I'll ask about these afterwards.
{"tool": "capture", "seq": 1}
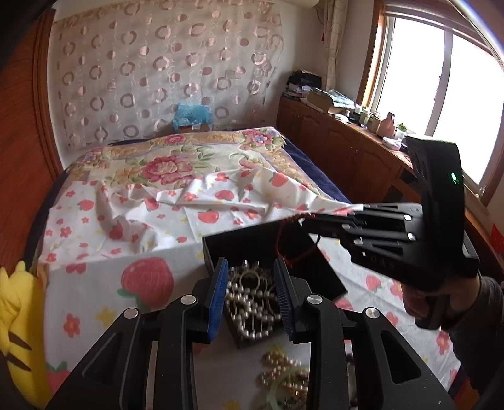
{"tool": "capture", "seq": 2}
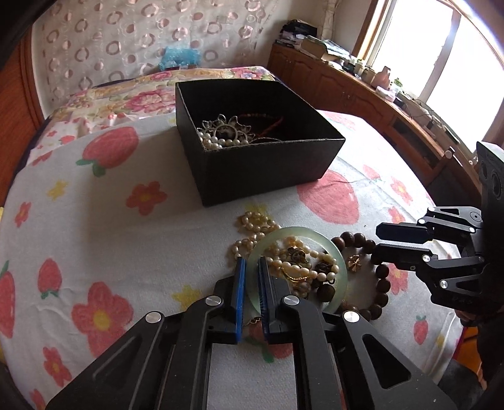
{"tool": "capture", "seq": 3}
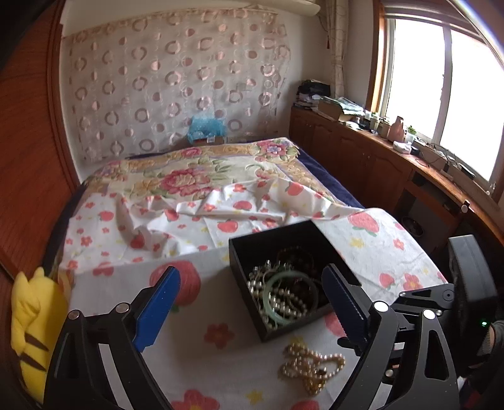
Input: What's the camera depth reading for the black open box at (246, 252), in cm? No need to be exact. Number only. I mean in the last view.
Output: 26
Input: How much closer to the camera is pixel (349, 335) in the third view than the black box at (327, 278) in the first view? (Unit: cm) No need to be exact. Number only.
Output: 14
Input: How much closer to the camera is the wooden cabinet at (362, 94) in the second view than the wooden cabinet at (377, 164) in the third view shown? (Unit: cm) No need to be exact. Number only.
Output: 17
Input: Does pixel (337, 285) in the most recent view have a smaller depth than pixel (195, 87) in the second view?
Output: Yes.
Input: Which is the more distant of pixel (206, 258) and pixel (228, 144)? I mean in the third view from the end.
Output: pixel (228, 144)
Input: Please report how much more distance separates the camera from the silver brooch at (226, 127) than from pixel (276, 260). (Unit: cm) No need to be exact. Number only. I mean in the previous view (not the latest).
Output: 6
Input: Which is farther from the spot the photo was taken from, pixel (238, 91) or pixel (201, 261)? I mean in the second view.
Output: pixel (238, 91)
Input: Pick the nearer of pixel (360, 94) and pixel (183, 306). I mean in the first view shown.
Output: pixel (183, 306)
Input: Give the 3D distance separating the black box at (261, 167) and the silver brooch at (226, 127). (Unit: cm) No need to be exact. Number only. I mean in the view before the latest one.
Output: 9
